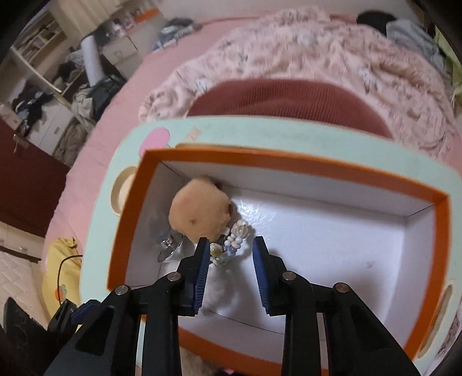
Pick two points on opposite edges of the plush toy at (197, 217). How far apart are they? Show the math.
Physical span ≈ 5.1 cm
Edges: (183, 233), (222, 191)
Span in the image = √((222 - 183)² + (233 - 191)²) = 57 px
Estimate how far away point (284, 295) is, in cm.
6.9
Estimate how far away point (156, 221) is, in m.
0.162
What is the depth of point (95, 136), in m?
0.721
